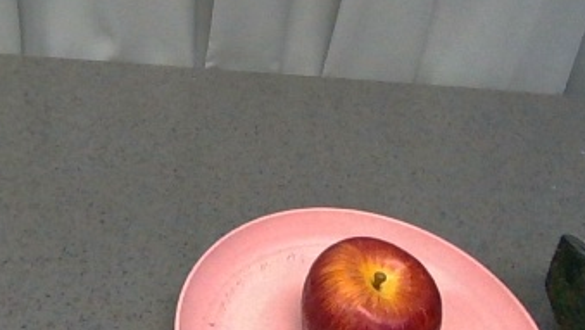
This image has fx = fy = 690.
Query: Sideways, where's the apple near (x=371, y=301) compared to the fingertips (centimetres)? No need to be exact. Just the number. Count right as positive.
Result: 9
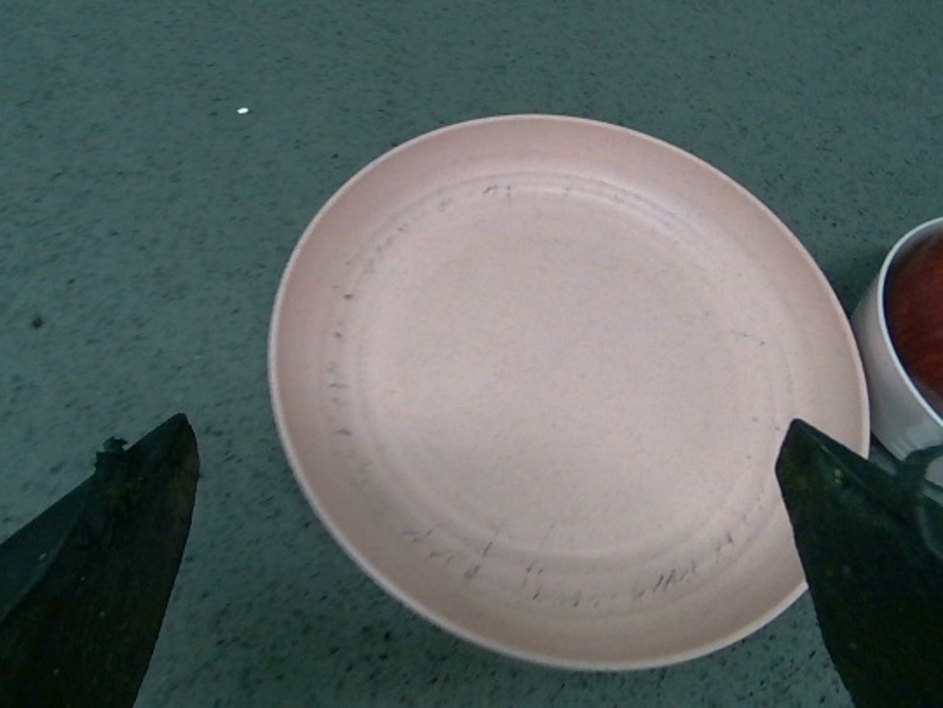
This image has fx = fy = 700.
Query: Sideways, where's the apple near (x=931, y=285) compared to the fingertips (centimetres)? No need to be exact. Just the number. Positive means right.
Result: 18
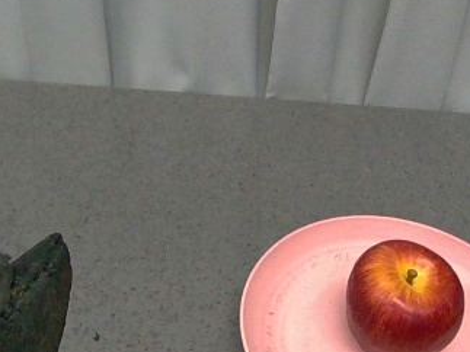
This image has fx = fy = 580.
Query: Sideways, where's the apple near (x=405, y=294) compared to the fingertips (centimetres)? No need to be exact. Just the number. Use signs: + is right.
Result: 9
